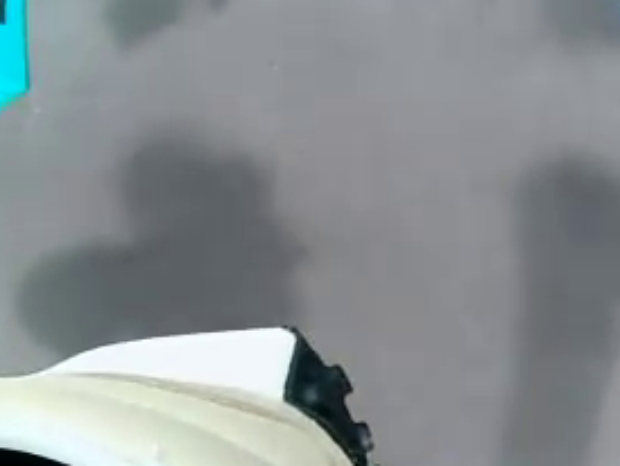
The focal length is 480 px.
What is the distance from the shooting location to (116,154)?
449 mm

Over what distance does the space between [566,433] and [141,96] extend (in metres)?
0.538

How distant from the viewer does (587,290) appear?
0.393 m

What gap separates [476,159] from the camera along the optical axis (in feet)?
1.347

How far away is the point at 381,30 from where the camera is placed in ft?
1.396

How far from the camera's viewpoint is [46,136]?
1.512ft

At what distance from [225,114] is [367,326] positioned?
237 millimetres

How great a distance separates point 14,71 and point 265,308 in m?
0.404

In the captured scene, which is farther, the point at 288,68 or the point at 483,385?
the point at 288,68

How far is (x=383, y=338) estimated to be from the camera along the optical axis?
16.24 inches

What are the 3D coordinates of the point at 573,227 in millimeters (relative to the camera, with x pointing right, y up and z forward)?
(241, 13, 397)

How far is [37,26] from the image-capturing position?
0.473 meters

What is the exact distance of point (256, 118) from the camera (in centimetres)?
43.4

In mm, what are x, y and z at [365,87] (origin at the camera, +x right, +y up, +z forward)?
(47, 135, 425)

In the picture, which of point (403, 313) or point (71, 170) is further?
point (71, 170)

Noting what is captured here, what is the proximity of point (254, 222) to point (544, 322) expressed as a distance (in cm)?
28.0

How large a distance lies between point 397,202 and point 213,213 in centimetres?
16.5

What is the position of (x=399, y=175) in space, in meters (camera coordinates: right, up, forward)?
(0.077, 0.052, 0.417)

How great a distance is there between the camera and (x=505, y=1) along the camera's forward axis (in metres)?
0.414

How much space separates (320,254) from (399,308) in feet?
0.277

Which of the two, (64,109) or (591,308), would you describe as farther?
(64,109)
